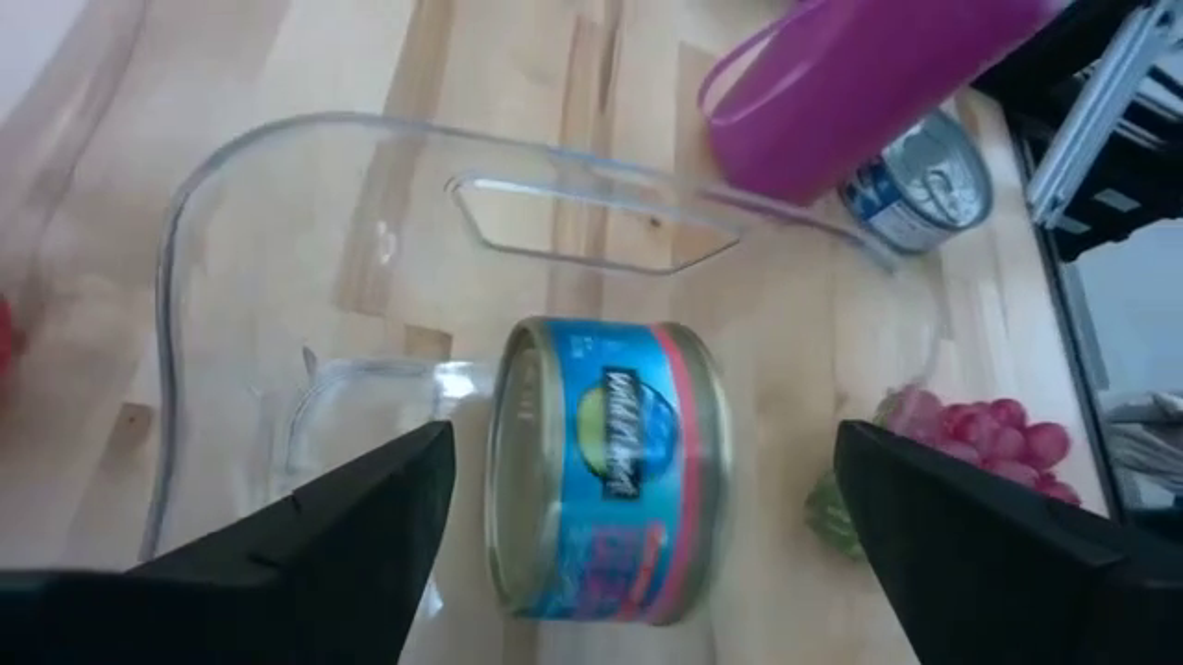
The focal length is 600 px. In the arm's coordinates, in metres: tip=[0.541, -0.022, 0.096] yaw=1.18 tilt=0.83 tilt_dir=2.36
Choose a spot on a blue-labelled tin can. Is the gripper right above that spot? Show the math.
Blue-labelled tin can: pixel (610, 468)
Spot straight below the gripper: (602, 466)
Gap right in the image ≈ 0.002 m
Gap up in the image ≈ 0.000 m
Image right, in the arm's axes = (cos(yaw), sin(yaw)) = (cos(1.18), sin(1.18)) = (0.381, 0.925)
Image up, in the arm's axes = (-sin(yaw), cos(yaw)) = (-0.925, 0.381)
Move = gap right * image right + gap up * image up = 0.002 * (0.381, 0.925) + 0.000 * (-0.925, 0.381) = (0.001, 0.002) m
New position = tip + move = (0.541, -0.022) + (0.001, 0.002) = (0.542, -0.020) m
Distance to move = sqrt(0.001^2 + 0.002^2) = 0.002 m
Lined up (within 0.02 m)? 0.002 < 0.02, so yes
